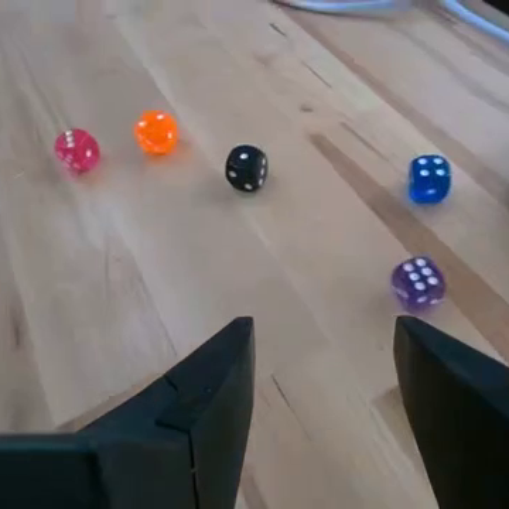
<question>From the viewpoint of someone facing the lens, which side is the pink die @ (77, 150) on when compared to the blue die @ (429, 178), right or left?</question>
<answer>right</answer>
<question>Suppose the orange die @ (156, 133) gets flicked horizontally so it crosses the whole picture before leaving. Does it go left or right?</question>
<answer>right</answer>
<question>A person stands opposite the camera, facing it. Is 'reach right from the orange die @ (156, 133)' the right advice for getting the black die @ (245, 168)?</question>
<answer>no</answer>
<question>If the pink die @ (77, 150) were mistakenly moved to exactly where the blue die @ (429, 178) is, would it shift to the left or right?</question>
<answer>right</answer>
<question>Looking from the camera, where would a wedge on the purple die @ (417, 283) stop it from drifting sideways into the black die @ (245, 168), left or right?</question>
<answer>left</answer>
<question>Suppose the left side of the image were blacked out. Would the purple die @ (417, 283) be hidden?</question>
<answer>no</answer>
